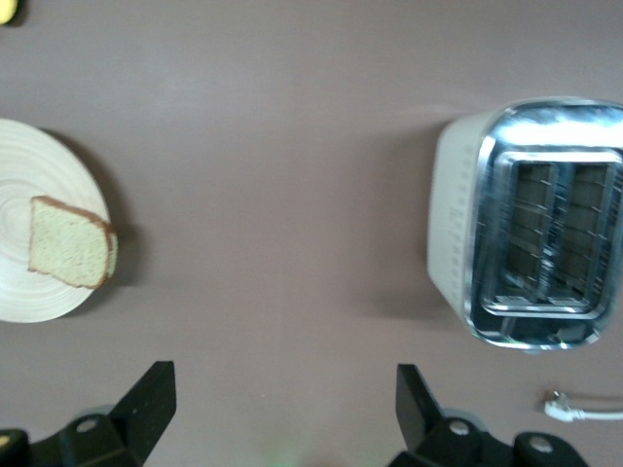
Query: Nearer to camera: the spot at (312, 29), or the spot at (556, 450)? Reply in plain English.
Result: The spot at (556, 450) sits closer.
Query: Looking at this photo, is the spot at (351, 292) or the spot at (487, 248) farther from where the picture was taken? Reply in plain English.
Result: I'd go with the spot at (351, 292).
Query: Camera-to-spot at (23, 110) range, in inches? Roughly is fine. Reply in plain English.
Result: 22 in from the camera.
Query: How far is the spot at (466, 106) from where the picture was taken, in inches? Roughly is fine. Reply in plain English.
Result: Roughly 20 in.
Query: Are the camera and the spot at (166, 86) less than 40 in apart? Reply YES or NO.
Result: YES
